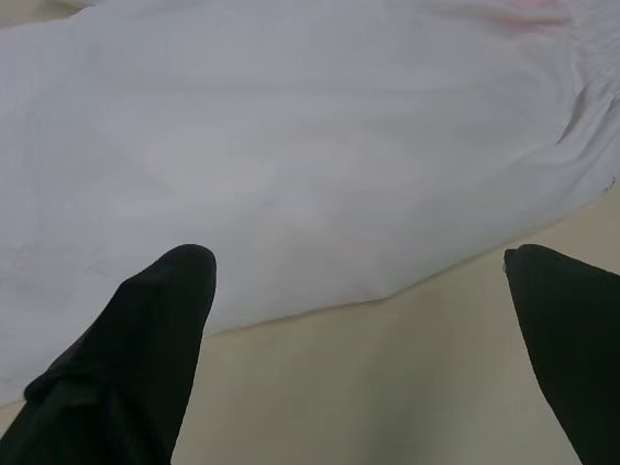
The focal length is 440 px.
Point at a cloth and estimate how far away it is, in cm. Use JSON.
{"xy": [97, 424], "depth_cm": 5.8}
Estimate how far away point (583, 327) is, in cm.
7.2
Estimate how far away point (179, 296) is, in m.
0.077
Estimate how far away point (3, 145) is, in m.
0.255
